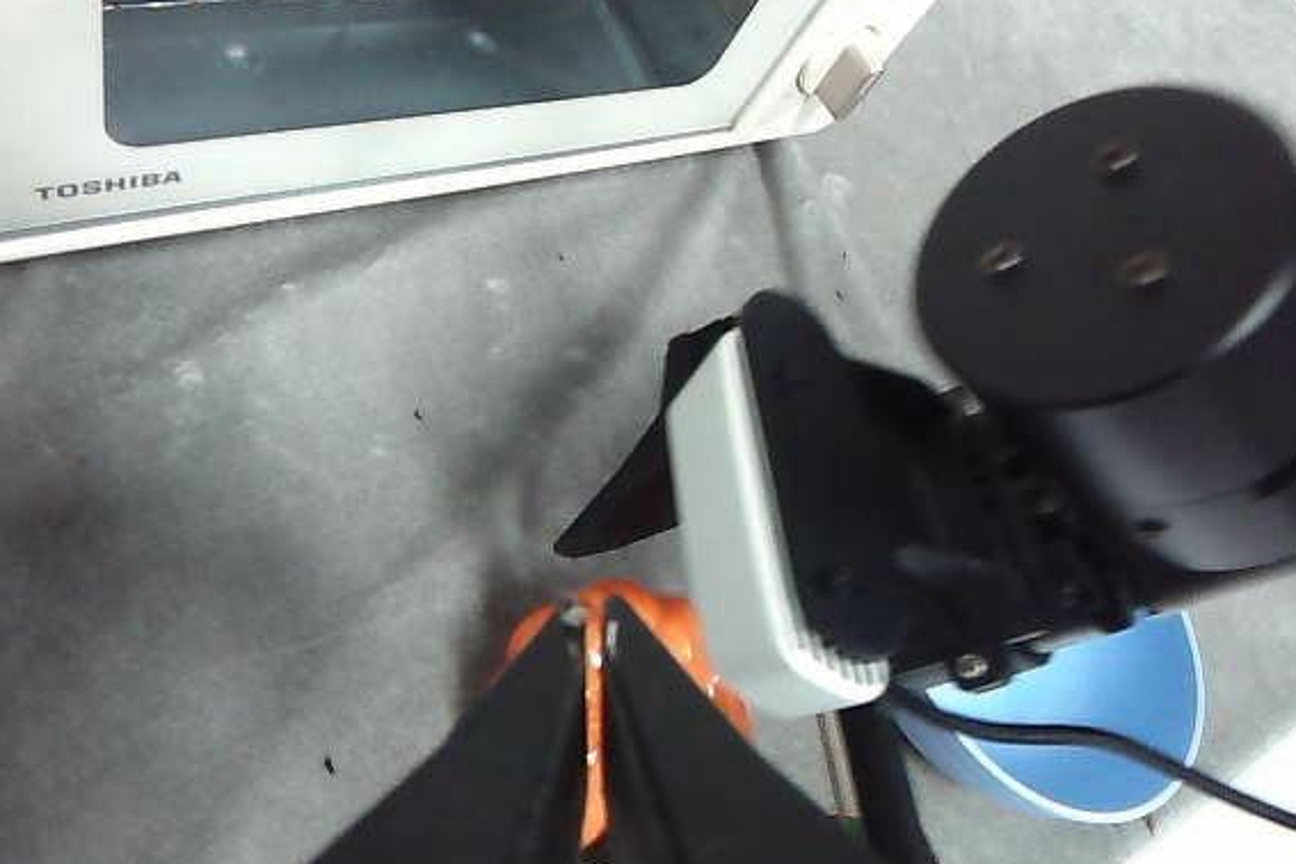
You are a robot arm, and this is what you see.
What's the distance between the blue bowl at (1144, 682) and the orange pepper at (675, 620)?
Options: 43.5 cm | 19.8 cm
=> 19.8 cm
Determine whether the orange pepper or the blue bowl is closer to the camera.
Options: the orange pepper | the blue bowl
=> the orange pepper
